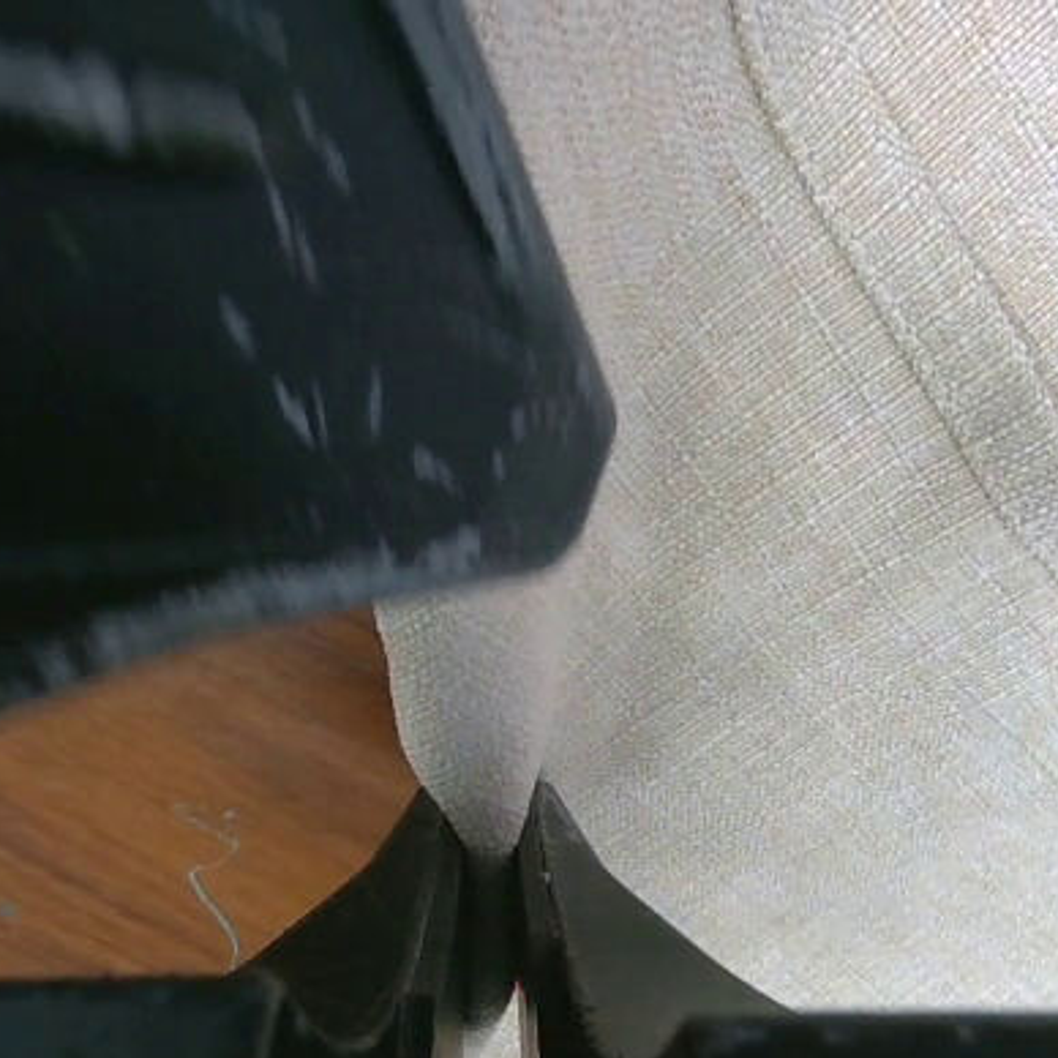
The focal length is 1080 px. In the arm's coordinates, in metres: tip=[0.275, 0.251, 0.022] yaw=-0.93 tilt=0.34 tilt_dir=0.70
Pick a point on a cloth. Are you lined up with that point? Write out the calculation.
Cloth: pixel (931, 669)
Spot straight below the gripper: (493, 770)
Offset right in the image ≈ 0.058 m
Offset up in the image ≈ 0.021 m
Image right, in the arm's axes = (cos(yaw), sin(yaw)) = (cos(-0.93), sin(-0.93)) = (0.598, -0.802)
Image up, in the arm's axes = (-sin(yaw), cos(yaw)) = (0.802, 0.598)
Move = offset right × image right + offset up × image up = 0.058 × (0.598, -0.802) + 0.021 × (0.802, 0.598) = (0.052, -0.034) m
New position = tip + move = (0.275, 0.251) + (0.052, -0.034) = (0.327, 0.217) m
Distance to move = √(0.052² + (-0.034)²) = 0.062 m
Lined up (within 0.02 m)? 0.062 ≥ 0.02, so no
